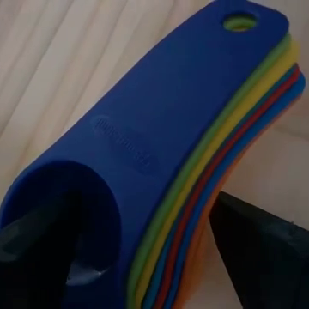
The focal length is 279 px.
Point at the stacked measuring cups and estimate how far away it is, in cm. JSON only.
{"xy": [174, 172], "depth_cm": 7.7}
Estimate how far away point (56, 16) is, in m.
0.23
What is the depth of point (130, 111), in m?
0.09
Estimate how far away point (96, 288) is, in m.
0.09
